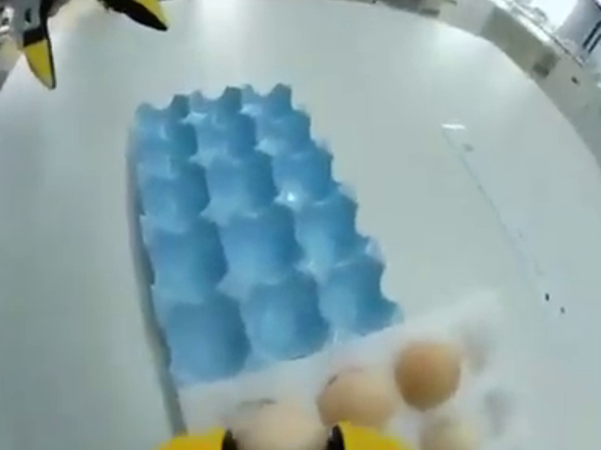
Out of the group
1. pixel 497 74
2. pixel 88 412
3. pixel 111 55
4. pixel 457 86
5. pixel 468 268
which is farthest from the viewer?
pixel 497 74

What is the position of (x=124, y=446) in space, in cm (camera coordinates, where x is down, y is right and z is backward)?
(13.0, -10.6, -13.8)

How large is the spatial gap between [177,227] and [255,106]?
0.477 ft

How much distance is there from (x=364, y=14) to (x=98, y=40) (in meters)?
0.497

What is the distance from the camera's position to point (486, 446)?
152mm

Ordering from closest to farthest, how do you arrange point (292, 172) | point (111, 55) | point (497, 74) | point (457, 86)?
1. point (292, 172)
2. point (111, 55)
3. point (457, 86)
4. point (497, 74)

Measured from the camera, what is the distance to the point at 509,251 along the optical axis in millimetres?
286

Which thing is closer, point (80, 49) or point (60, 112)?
point (60, 112)

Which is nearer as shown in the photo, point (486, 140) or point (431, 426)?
point (431, 426)

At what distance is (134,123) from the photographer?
27.5cm

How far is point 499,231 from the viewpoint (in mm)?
296

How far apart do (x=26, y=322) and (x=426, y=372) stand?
270 millimetres

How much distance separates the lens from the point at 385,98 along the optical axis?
37.3cm

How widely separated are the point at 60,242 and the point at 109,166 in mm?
80

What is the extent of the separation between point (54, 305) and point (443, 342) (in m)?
0.269

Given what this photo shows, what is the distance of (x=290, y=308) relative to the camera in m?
0.185

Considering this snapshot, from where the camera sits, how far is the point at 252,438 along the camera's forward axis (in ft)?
0.281

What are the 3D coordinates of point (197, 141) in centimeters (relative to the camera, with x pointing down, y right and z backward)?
(-6.5, -7.6, -23.0)

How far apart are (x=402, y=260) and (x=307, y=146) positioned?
0.388 ft

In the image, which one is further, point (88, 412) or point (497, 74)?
point (497, 74)

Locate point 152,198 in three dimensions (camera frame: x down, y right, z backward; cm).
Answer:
(-2.1, -9.7, -19.9)

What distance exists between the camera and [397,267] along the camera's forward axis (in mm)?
243

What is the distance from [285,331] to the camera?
175 millimetres
